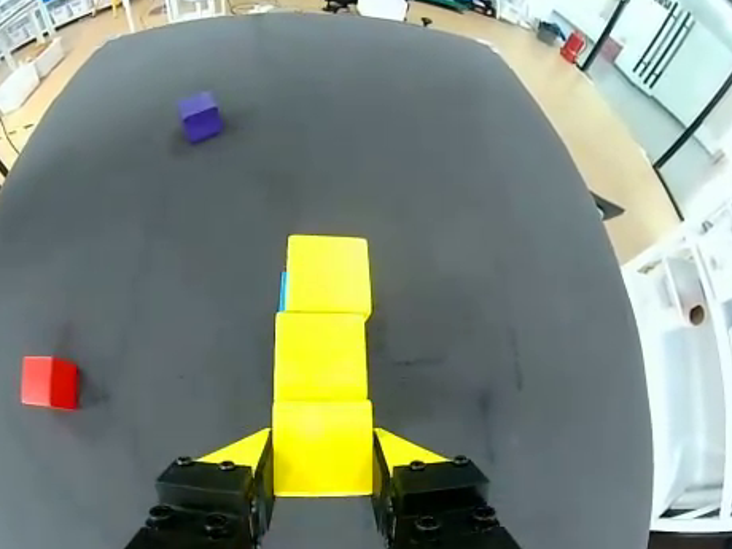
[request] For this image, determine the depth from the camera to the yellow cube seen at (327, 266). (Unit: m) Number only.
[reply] 0.121
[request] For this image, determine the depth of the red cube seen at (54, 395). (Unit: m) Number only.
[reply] 0.145
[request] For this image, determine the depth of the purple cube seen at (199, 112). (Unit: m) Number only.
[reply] 0.225
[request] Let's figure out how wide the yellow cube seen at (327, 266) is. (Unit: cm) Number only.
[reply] 3.0
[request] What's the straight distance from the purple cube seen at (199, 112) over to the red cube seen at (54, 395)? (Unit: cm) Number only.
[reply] 23.5
